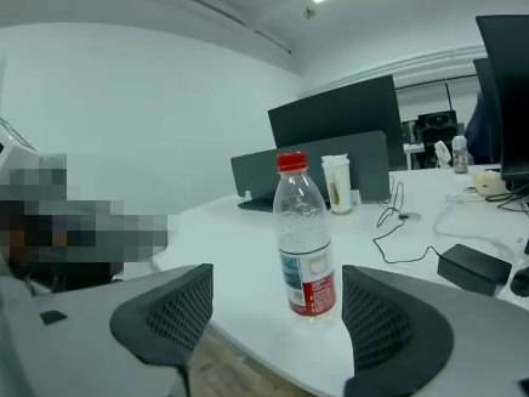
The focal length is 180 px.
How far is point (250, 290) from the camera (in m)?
0.303
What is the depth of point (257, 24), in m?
2.434
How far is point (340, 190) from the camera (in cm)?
54.6
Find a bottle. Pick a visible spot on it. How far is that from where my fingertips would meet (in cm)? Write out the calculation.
Where the fingertips would meet: pixel (266, 263), depth ≈ 10.7 cm
Bottle: pixel (306, 254), depth ≈ 17.7 cm
Forward = object depth - fingertip depth = 17.7 - 10.7 = 7.0 cm
Right of the fingertips ≈ 3.5 cm
Down from the fingertips ≈ 2.6 cm
Straight-line distance = sqrt(forward^2 + right^2 + down^2) = sqrt(7.0^2 + 3.5^2 + 2.6^2) = 8.2 cm
